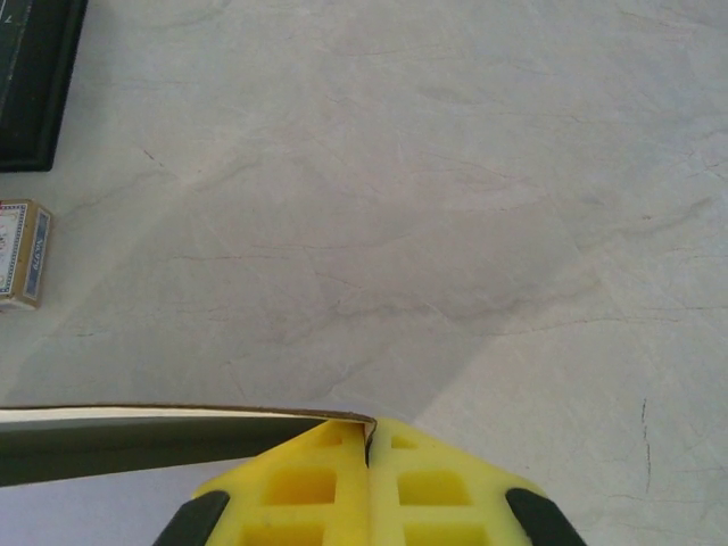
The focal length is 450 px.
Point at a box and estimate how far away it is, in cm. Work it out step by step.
Location: (24, 218)
Opposite edges: (26, 200), (26, 308)
Apparent size = 308 - 200 = 108 px
Physical size ≈ 6.0 cm
Depth = focal length × physical size / apparent size = 450 × 6.0 / 108 = 25.0 cm
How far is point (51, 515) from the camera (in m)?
0.211
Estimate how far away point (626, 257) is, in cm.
26.0
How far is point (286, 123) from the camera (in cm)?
28.8
